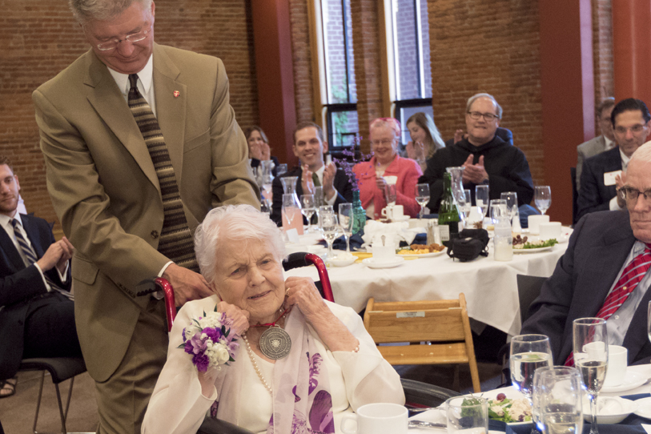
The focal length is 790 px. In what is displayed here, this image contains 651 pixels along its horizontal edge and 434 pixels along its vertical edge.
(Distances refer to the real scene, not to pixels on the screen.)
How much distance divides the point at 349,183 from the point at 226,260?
3.69 meters

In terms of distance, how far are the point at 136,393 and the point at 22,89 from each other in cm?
1005

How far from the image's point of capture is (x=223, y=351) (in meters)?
1.76

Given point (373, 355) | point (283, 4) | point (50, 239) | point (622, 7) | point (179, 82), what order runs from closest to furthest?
1. point (373, 355)
2. point (179, 82)
3. point (50, 239)
4. point (622, 7)
5. point (283, 4)

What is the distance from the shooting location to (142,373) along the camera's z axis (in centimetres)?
239

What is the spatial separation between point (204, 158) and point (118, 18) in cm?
52

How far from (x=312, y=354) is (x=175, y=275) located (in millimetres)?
452

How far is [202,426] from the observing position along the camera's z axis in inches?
75.1

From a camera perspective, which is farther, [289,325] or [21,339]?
[21,339]

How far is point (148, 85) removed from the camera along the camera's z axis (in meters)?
2.44

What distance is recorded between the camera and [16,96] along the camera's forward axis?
37.1ft

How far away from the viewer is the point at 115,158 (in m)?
2.34

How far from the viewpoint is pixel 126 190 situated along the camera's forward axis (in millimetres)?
2376

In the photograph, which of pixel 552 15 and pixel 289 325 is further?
pixel 552 15

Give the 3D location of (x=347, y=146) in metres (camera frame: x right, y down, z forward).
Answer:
(0.34, -1.10, 12.55)

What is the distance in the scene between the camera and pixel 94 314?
239 centimetres

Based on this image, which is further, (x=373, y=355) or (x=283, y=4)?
(x=283, y=4)

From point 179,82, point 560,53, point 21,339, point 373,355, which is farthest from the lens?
point 560,53

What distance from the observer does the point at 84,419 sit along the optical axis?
15.2ft

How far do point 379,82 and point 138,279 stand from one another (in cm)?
1039

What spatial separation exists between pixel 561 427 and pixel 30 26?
11479mm

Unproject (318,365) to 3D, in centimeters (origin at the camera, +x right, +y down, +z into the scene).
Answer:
(-2, 39, 208)

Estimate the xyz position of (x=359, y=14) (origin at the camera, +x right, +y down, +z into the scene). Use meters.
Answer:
(0.51, -3.00, 11.88)
